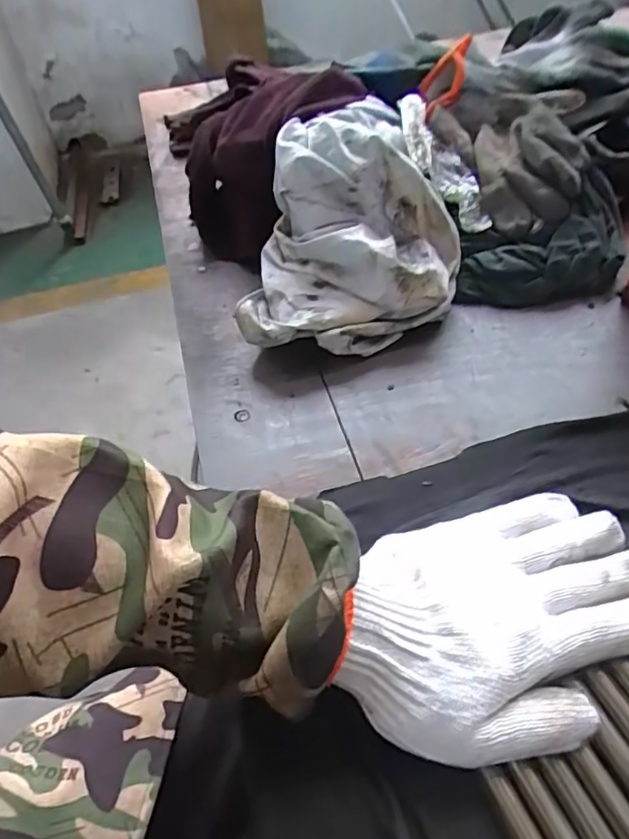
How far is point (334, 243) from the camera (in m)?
0.45
